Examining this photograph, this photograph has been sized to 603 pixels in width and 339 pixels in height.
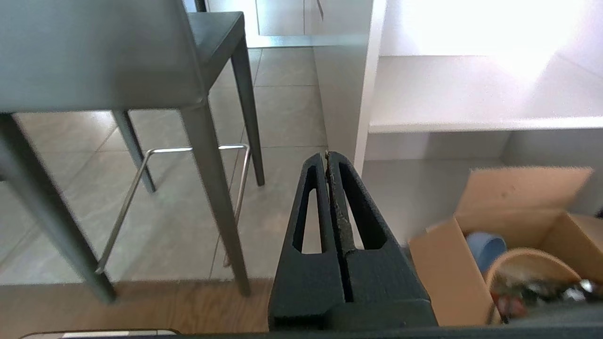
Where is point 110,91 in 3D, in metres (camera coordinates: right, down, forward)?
(-0.272, -0.113, 0.423)

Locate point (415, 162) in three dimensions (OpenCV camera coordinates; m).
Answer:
(0.362, -0.029, 0.985)

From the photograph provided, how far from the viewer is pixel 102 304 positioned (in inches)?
30.13

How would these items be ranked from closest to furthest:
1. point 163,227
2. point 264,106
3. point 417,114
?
point 417,114, point 163,227, point 264,106

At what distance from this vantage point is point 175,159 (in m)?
1.22

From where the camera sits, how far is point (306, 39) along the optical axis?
215.3cm

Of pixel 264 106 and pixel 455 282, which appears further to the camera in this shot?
pixel 264 106

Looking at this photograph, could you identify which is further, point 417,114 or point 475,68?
point 475,68

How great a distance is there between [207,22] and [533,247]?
947 mm

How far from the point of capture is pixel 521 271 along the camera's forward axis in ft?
2.15

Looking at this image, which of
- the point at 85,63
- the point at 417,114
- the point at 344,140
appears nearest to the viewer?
the point at 85,63

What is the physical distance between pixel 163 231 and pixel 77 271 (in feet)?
0.91

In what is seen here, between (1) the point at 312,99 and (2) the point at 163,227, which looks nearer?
(2) the point at 163,227

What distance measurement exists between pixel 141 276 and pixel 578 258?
105.1cm

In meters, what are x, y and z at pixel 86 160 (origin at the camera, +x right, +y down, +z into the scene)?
(-0.889, -0.046, 1.228)

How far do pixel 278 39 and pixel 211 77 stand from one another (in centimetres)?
184.6

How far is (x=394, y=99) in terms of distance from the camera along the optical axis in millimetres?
595

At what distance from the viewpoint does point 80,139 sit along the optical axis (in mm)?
1353

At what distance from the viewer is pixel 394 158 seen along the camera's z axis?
1.00 metres

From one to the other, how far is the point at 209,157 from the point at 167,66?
0.522 feet

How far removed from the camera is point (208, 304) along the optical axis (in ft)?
2.49

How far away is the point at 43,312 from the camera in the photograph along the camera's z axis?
75.1cm

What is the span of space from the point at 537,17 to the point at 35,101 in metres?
1.03
